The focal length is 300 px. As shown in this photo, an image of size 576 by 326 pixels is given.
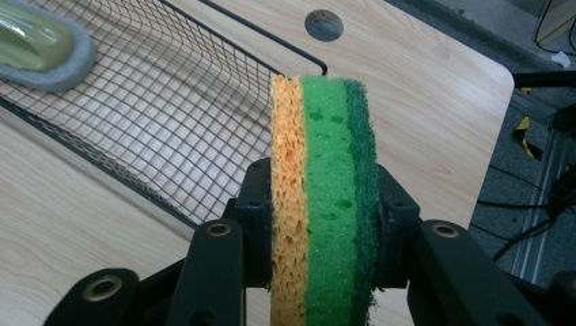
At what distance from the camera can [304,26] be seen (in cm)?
36.3

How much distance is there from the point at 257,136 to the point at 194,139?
0.064m

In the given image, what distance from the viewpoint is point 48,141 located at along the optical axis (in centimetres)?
28.5

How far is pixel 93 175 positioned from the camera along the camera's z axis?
28.1 centimetres

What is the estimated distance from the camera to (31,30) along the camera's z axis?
0.275 meters

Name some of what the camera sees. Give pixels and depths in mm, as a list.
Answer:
- sponge (326, 189): 76 mm

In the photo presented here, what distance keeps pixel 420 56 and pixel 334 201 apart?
14.32 inches

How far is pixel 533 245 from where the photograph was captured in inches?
37.26

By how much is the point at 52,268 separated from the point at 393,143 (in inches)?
13.77

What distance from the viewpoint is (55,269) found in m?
0.255

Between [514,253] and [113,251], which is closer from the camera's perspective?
[113,251]

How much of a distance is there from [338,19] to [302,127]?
1.141ft

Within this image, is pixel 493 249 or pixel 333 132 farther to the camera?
pixel 493 249

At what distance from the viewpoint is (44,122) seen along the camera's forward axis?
0.288m

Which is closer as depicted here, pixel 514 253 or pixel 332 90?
pixel 332 90

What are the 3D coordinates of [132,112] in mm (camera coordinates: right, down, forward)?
(-160, -52, 303)

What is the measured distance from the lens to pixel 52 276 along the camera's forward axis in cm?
25.3

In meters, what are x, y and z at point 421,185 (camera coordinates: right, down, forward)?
(0.145, 0.025, 0.318)
